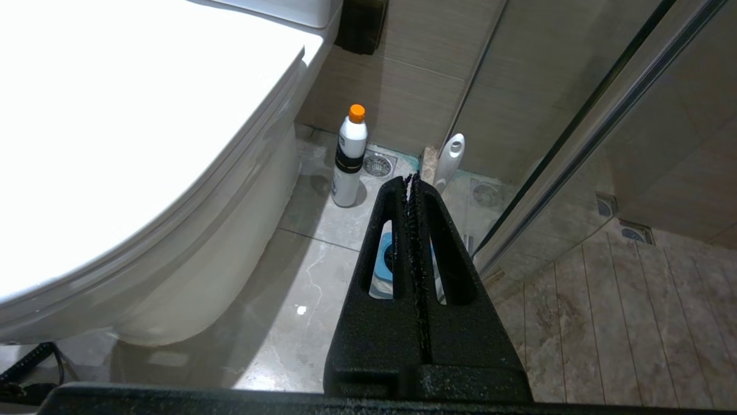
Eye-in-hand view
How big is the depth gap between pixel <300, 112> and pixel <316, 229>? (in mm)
about 170 millimeters
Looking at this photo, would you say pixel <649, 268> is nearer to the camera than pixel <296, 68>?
no
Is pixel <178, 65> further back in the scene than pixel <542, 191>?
yes
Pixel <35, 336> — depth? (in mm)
about 342 millimeters
